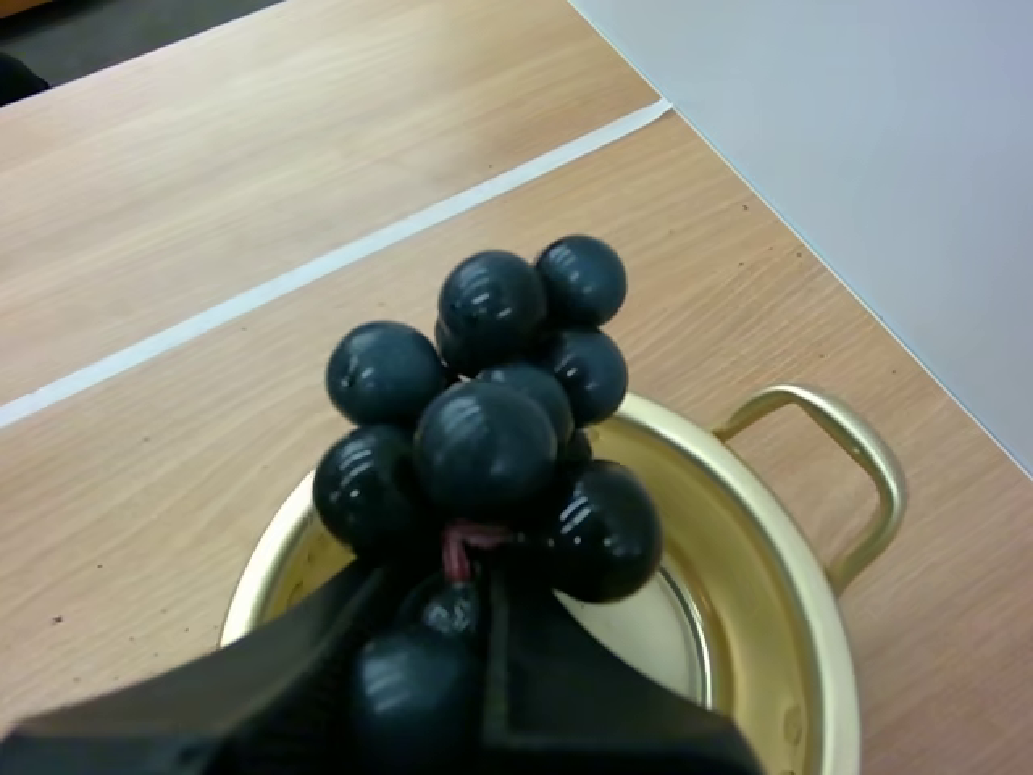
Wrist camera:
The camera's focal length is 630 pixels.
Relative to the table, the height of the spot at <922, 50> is 104 millimeters.
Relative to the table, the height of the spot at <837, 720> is 74 millimeters.
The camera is 245 millimeters above the table.
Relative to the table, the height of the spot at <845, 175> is 45 millimeters.
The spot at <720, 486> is 72 millimeters above the table.
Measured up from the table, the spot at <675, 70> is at 21 millimeters.
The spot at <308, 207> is 0 millimeters above the table.
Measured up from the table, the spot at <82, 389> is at 0 millimeters.
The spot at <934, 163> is 76 millimeters above the table.
